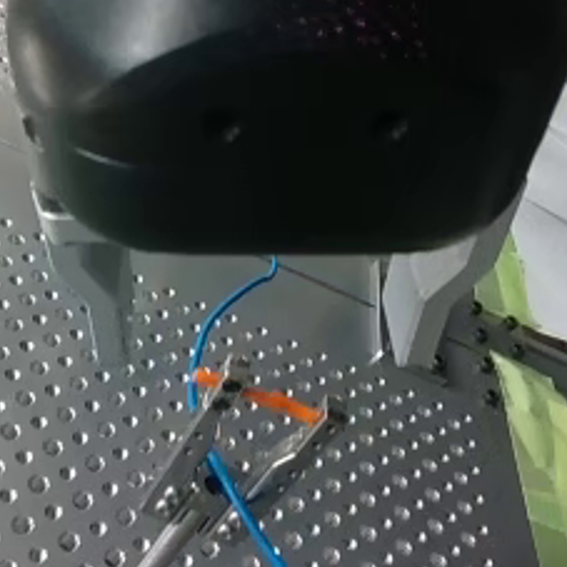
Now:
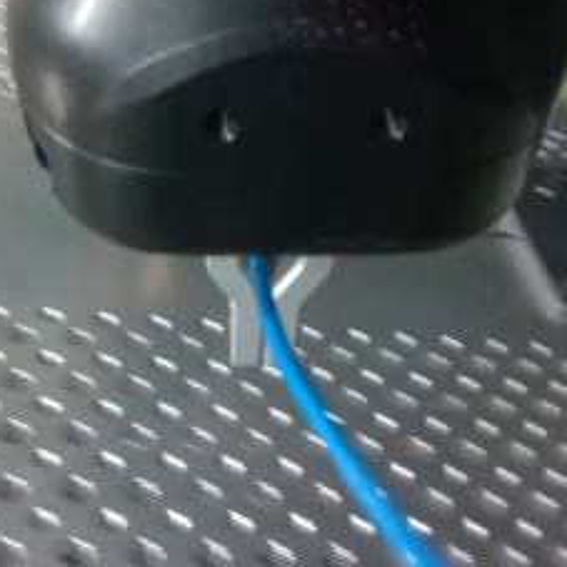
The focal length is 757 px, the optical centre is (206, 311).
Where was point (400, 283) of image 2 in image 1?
[278, 302]
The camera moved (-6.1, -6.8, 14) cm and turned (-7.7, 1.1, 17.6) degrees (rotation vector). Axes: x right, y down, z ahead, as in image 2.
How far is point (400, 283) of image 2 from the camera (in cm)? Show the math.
Match in image 1: (278, 302)
Lens distortion: small
Without the rotation = (278, 302) rotated by (7.7, -1.1, -17.6) degrees = (243, 182)
Parallax in x = 243 − 400 = -157 px
Pixels from centre = 243 − 206 = 37 px
Depth = (focal length × move right − pixels from centre × move ahead) ÷ parallax = (757 × (-6.1) − 37 × 14) ÷ (-157) = (-4617.7 − 518) ÷ (-157) = -5135.7 ÷ (-157) = 32.7 cm
